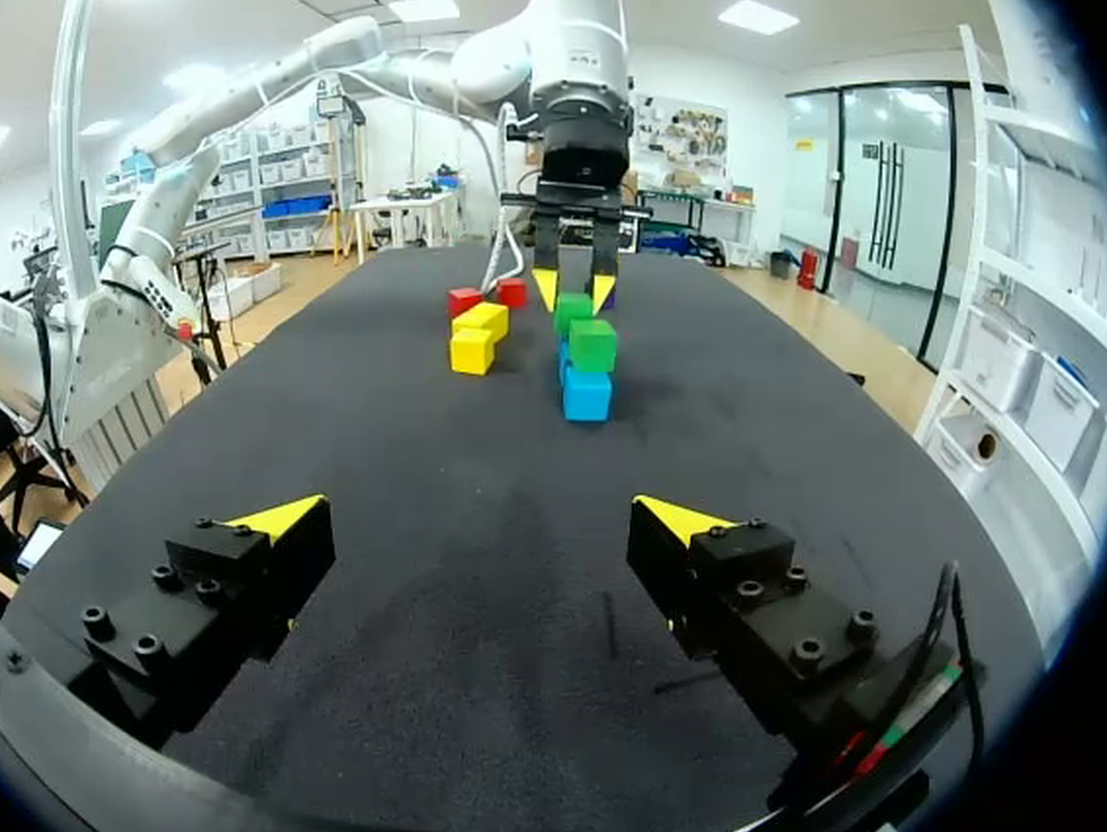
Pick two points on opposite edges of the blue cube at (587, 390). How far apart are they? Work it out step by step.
True size: about 3.5 cm
Opposite edges: (587, 372), (587, 421)
Size in pixels = 421 - 372 = 49 px
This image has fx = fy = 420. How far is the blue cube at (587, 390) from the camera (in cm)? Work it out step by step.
Distance from the camera = focal length * true size / size in pixels = 420 * 3.5 / 49 = 30.0 cm
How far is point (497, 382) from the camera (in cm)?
34.7
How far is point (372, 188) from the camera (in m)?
4.281
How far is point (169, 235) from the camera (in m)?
0.534
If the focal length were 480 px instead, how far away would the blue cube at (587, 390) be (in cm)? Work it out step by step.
Distance from the camera = focal length * true size / size in pixels = 480 * 3.5 / 49 = 34.3 cm
